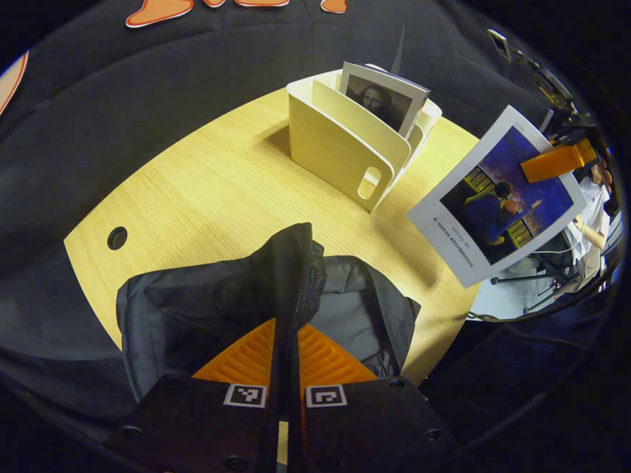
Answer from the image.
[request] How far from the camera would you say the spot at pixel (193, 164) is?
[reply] 42.6 cm or so.
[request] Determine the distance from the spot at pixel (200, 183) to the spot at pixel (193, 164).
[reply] It comes to 7.0 cm.
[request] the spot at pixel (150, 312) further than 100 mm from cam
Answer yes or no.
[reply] yes
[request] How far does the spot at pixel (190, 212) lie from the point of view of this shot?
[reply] 37.8 cm from the camera.
